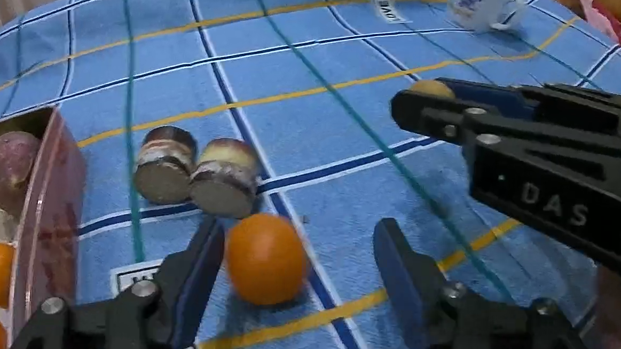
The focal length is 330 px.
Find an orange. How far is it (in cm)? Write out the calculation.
Location: (265, 252)
Edges: (227, 269), (304, 248)
Size in pixels = √((304 - 227)² + (269 - 248)²) = 80 px
Actual size ≈ 3.3 cm
Depth = focal length × actual size / size in pixels = 330 × 3.3 / 80 = 13.6 cm
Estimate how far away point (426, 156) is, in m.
0.20
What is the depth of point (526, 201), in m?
0.07
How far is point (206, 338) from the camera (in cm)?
11.8
